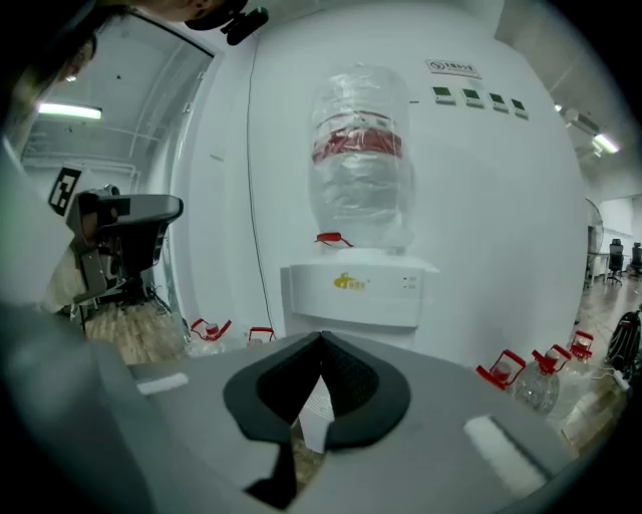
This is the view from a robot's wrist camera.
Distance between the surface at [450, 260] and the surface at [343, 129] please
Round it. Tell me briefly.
Estimated: 19 in.
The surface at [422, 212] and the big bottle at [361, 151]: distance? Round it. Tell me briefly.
I get 12 in.
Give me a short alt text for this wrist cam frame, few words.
Gripper facing a white water dispenser
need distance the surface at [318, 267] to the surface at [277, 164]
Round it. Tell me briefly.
Straight line: 23 in.
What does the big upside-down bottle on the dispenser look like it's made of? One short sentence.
It looks like clear plastic.
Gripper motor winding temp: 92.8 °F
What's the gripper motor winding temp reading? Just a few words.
92.8 °F
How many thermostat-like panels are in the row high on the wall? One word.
Four
